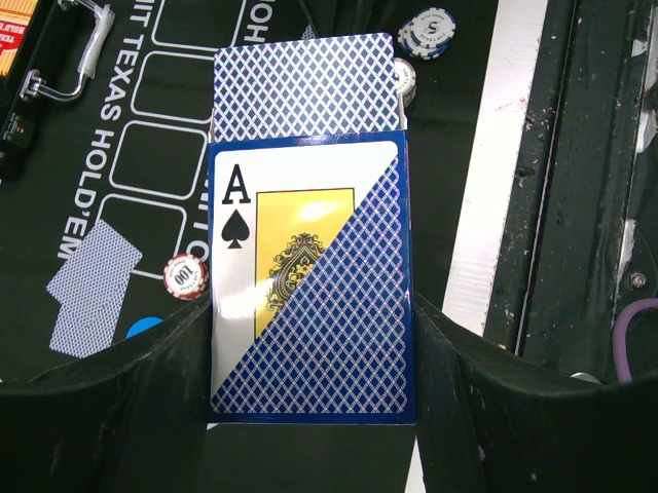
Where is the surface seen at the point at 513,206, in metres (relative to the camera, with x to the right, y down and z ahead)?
(0.157, -0.038, 0.346)

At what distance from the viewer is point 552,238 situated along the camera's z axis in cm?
33.7

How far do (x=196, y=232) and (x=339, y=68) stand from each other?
28.1cm

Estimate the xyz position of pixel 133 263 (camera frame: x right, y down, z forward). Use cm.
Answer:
(-19.1, 1.2, 38.4)

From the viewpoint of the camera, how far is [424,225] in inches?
13.84

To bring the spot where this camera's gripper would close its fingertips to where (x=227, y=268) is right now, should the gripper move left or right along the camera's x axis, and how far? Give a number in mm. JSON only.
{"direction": "left", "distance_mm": 26}

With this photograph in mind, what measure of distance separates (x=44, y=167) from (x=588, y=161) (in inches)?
20.64

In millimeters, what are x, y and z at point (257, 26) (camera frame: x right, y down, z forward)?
(-75, -229, 405)

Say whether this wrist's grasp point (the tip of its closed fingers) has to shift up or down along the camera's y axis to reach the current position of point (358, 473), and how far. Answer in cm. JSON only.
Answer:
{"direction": "down", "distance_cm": 16.3}

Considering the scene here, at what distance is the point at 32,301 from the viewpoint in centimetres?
39.4

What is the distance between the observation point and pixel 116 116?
0.41 meters

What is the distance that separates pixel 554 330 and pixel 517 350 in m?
0.03

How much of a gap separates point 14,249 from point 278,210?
0.41m

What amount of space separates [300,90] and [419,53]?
0.28 metres

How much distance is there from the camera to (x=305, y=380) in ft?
0.39

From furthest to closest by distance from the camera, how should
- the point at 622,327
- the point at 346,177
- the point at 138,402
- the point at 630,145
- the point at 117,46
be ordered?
the point at 117,46
the point at 630,145
the point at 622,327
the point at 346,177
the point at 138,402

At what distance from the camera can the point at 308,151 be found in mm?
127

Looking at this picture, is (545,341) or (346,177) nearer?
(346,177)

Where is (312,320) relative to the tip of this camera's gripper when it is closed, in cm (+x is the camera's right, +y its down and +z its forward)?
(0.0, 0.2, -2.9)

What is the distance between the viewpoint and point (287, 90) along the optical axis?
0.444ft

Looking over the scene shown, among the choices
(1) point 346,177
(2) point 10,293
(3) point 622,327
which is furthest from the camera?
(2) point 10,293

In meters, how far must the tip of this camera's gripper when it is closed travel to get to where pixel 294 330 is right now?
0.03

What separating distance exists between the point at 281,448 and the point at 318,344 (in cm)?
26.3

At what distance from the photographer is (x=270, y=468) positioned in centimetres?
33.8

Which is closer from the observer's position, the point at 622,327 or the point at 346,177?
the point at 346,177

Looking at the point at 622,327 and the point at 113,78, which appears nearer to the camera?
the point at 622,327

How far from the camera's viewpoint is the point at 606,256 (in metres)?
0.33
